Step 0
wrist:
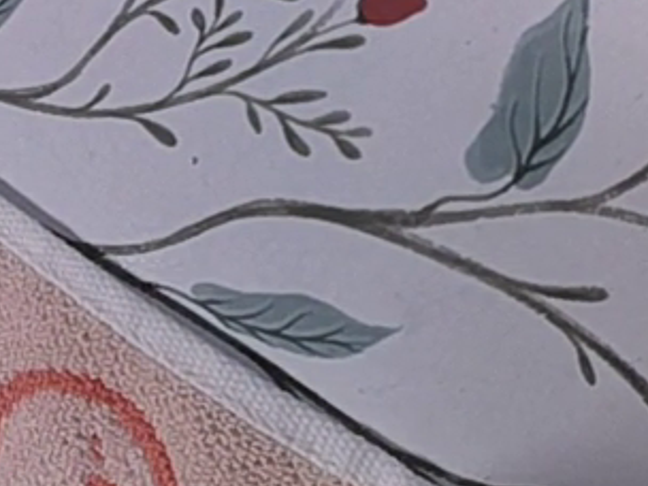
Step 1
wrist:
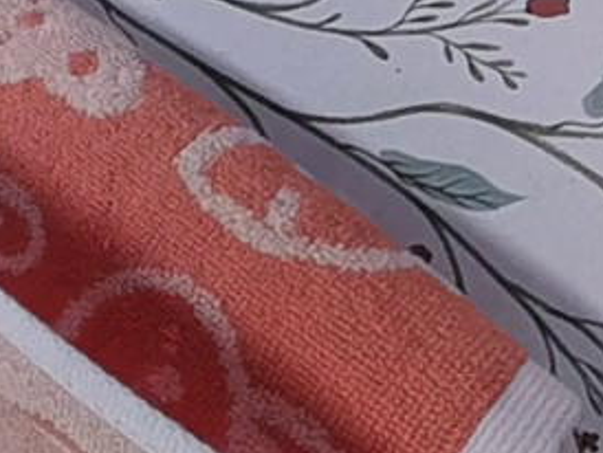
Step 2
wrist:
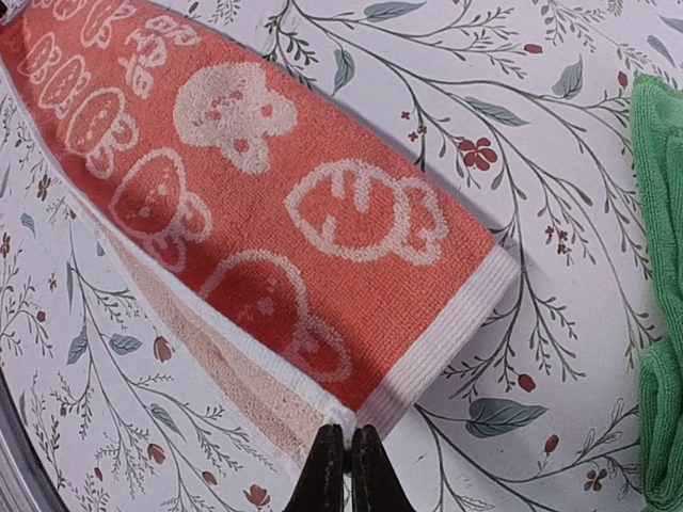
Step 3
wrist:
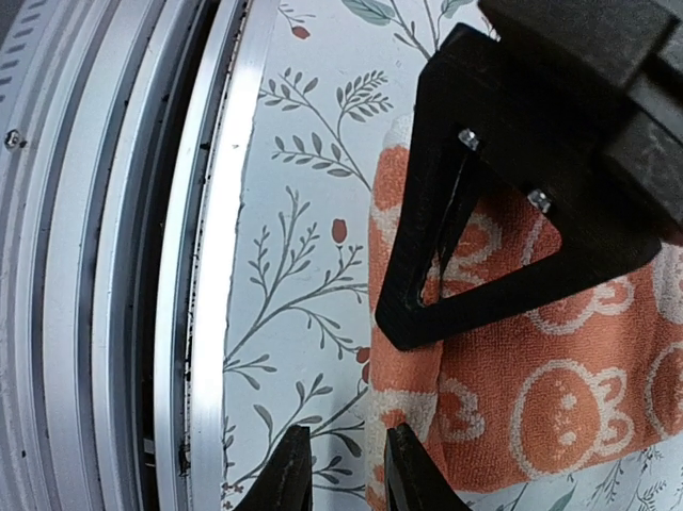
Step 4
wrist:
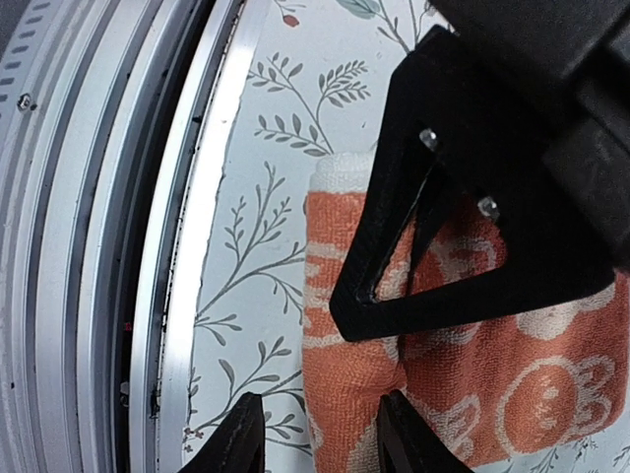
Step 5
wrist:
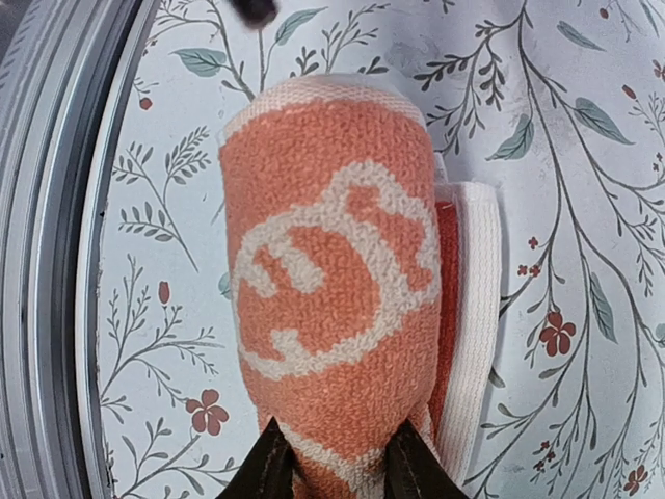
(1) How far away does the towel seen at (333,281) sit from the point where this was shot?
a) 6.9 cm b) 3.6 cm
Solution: a
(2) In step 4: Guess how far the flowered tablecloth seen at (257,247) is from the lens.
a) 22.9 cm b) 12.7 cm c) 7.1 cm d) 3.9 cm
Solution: b
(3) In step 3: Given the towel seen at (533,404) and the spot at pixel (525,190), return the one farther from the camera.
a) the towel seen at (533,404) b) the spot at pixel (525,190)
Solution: a
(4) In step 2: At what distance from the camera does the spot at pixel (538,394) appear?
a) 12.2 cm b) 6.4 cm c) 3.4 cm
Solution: a
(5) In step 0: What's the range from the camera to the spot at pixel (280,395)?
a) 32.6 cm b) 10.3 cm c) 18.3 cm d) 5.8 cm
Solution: b
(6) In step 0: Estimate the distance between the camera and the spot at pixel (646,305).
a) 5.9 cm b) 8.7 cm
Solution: b
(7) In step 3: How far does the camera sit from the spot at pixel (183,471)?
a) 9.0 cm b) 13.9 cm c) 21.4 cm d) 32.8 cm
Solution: b
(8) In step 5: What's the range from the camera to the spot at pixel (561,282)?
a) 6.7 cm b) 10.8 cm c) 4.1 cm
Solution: b
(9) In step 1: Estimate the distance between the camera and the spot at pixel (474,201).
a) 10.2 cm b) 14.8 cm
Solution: b
